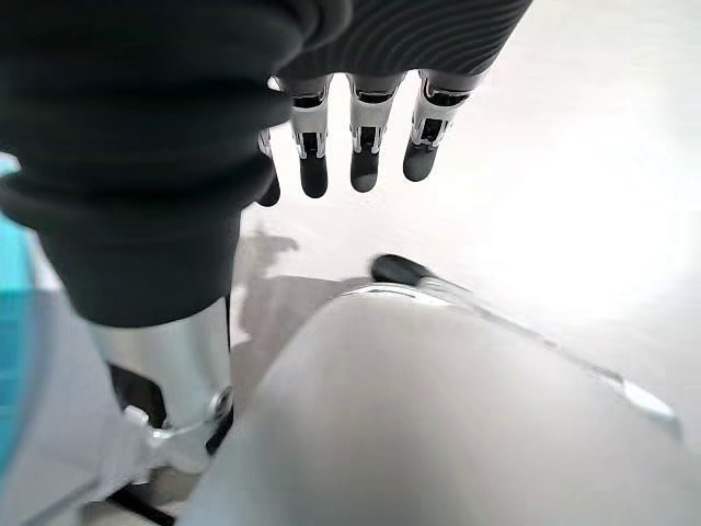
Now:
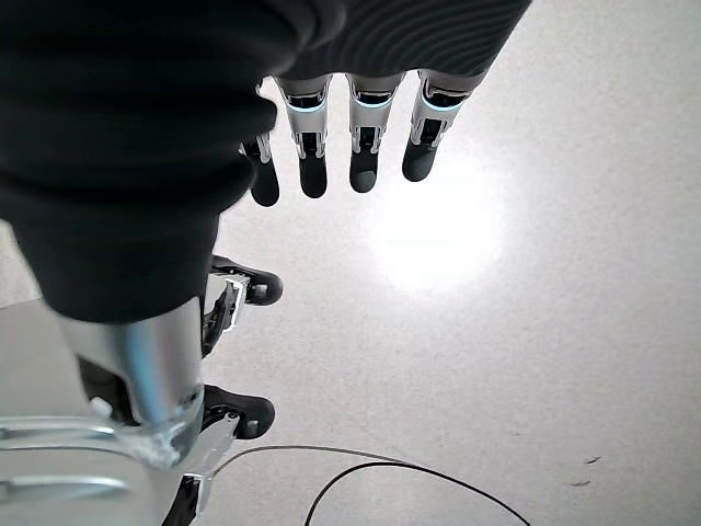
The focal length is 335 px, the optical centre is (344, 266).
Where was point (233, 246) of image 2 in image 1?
[441, 253]
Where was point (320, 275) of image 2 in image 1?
[529, 293]
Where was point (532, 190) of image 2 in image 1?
out of view
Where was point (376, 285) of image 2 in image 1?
[595, 312]
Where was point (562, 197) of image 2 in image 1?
out of view
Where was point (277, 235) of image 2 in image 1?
[487, 246]
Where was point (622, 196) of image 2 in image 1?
out of view
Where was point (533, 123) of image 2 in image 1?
out of view
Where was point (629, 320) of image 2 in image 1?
out of view
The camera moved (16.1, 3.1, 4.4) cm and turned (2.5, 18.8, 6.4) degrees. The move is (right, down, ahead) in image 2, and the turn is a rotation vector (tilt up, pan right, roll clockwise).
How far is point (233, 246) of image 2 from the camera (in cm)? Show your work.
Same point in image 1: (441, 253)
Lens distortion: small
With the camera's turn undone = (441, 253) rotated by (-2.5, -18.8, -6.4) degrees = (327, 264)
Disparity in x = 327 - 233 = 94 px
Pixels from centre = 327 - 344 = -17 px
Depth = (focal length * move right - pixels from centre * move ahead) / disparity = (335 * 16.1 - (-17) * 4.4) / 94 = (5393.5 - (-74.8)) / 94 = 5468.3 / 94 = 58.2 cm
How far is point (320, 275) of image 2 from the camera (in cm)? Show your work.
Same point in image 1: (529, 293)
Lens distortion: small
With the camera's turn undone = (529, 293) rotated by (-2.5, -18.8, -6.4) degrees = (407, 291)
Disparity in x = 407 - 320 = 87 px
Pixels from centre = 407 - 344 = 63 px
Depth = (focal length * move right - pixels from centre * move ahead) / disparity = (335 * 16.1 - 63 * 4.4) / 87 = (5393.5 - 277.2) / 87 = 5116.3 / 87 = 58.8 cm
